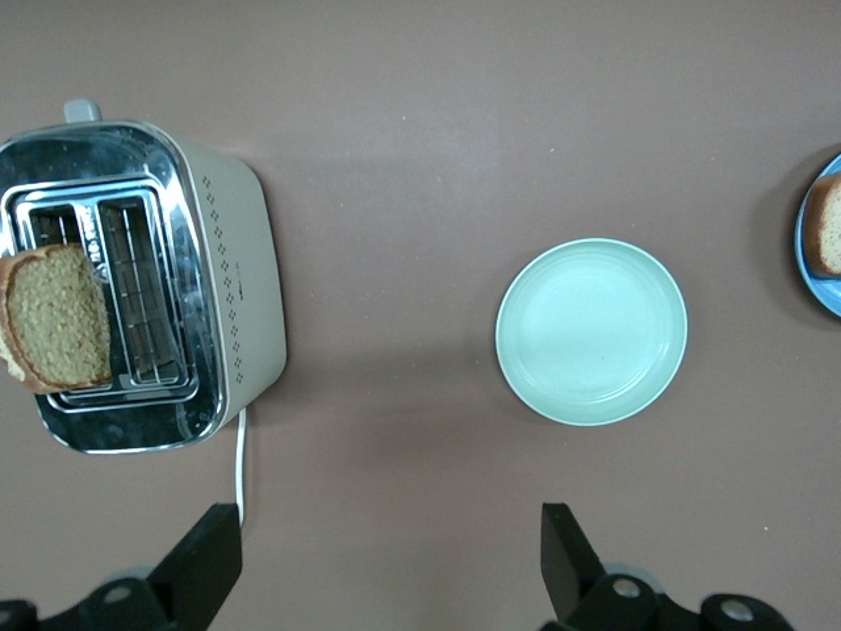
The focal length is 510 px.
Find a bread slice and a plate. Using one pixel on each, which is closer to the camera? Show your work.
Bread slice: at (54, 316), depth ≈ 36.2 cm
Plate: at (591, 322), depth ≈ 54.6 cm
Depths: 36.2 < 54.6
Closer to the camera: bread slice
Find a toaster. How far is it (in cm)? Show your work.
Position in the image: (167, 217)
Opposite edges: (111, 120), (176, 447)
Apparent span = sqrt((176 - 111)^2 + (447 - 120)^2) = 333 px
Actual span ≈ 24.5 cm
Depth = focal length * actual span / apparent span = 510 * 24.5 / 333 = 37.5 cm
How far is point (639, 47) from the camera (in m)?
0.51
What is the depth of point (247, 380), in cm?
43.7
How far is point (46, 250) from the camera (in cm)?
36.0
